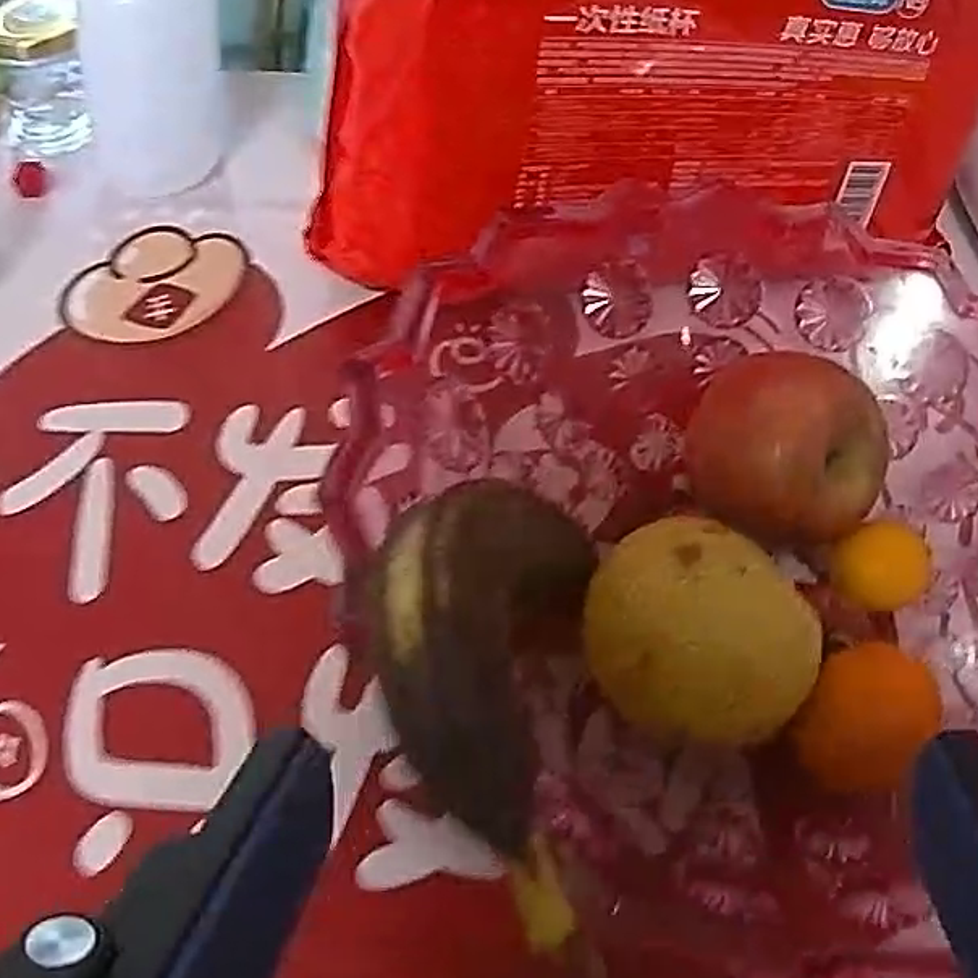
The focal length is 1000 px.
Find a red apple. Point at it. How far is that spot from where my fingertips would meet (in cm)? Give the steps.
Where the fingertips would meet: at (606, 751), depth: about 13.1 cm
Red apple: at (789, 443), depth: about 30.4 cm
Ahead = object depth - fingertip depth = 30.4 - 13.1 = 17.3 cm
Right of the fingertips: about 5.6 cm
Down from the fingertips: about -5.0 cm
Total distance = sqrt(ahead^2 + right^2 + down^2) = sqrt(17.3^2 + 5.6^2 + (-5.0)^2) = 18.9 cm
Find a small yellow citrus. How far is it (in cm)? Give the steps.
Position in the image: (881, 561)
Edges: (837, 599), (923, 538)
Apparent size = sqrt((923 - 837)^2 + (599 - 538)^2) = 105 px
Physical size: about 3.5 cm
Depth = focal length * physical size / apparent size = 1000 * 3.5 / 105 = 33.3 cm
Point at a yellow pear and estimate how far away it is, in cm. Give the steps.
Position in the image: (697, 632)
Edges: (597, 570), (800, 705)
Apparent size = sqrt((800 - 597)^2 + (705 - 570)^2) = 244 px
Physical size: about 6.3 cm
Depth = focal length * physical size / apparent size = 1000 * 6.3 / 244 = 25.8 cm
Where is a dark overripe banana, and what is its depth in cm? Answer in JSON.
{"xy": [461, 658], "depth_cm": 19.2}
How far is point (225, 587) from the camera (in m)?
0.295
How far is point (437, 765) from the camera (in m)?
0.184
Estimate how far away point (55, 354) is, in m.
0.330
